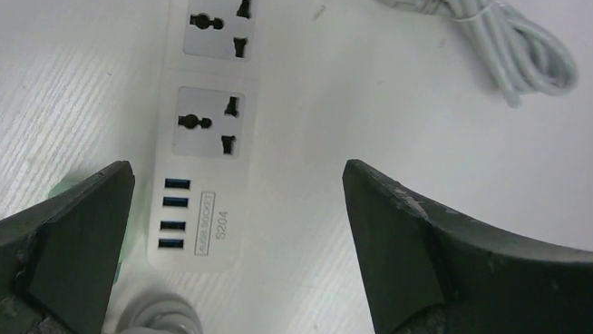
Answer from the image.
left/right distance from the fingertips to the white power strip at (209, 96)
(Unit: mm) Just about 15mm left.
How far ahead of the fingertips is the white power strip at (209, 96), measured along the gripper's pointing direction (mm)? Roughly 53mm ahead of the tips.
